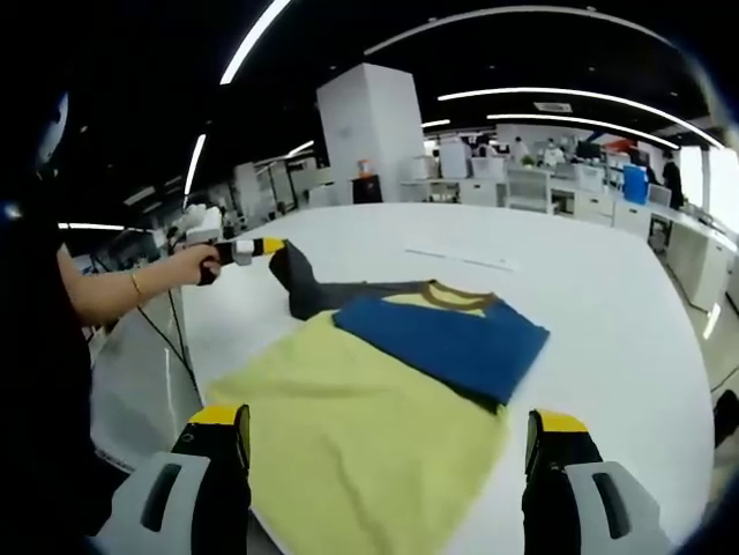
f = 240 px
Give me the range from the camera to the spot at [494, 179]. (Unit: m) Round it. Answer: 2.0 m
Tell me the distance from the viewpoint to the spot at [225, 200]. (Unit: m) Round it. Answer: 4.4 m
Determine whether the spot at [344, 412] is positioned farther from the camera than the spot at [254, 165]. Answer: no
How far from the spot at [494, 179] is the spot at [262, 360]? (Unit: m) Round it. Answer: 2.5 m
